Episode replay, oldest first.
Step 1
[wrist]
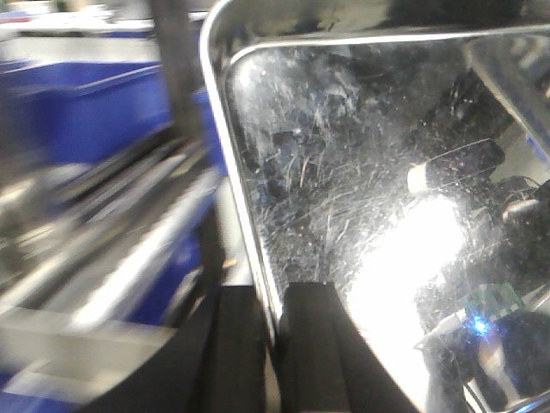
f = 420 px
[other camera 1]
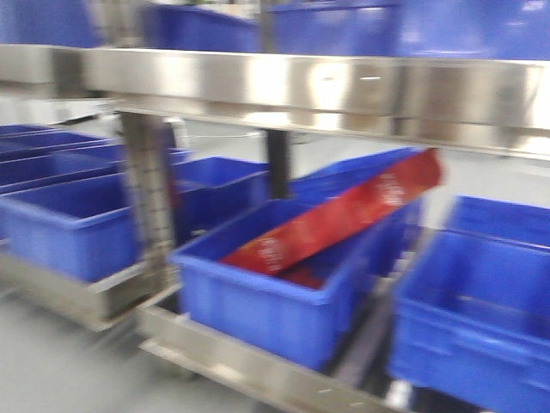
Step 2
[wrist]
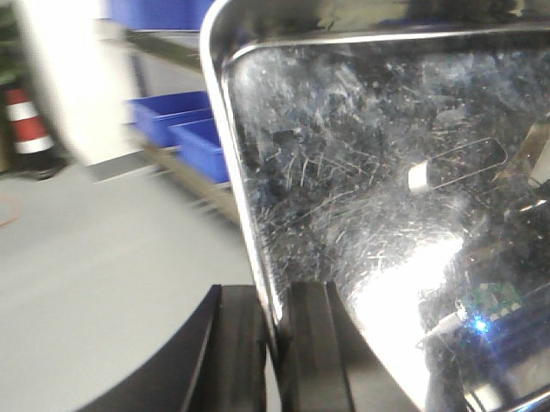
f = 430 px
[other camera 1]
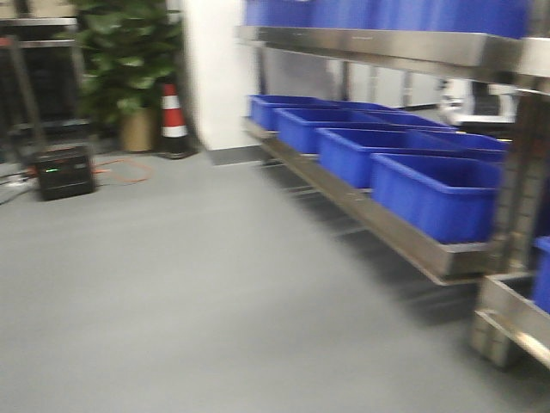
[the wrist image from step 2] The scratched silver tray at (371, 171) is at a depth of 18.5 centimeters.
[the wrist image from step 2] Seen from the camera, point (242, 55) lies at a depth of 18.3 centimeters.
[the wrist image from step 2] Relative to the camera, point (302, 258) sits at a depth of 17.0 centimeters.
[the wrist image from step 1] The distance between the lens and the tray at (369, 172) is 16.8 centimeters.
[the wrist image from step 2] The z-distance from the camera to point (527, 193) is 20.9 centimeters.
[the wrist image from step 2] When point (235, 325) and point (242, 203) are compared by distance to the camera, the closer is point (235, 325).
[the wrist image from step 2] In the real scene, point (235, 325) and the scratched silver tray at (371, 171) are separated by 10.7 centimeters, point to point.
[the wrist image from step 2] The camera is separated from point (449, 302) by 18.1 centimeters.
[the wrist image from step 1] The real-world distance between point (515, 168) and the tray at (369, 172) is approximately 6.6 centimeters.
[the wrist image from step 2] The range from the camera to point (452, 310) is 18.1 centimeters.
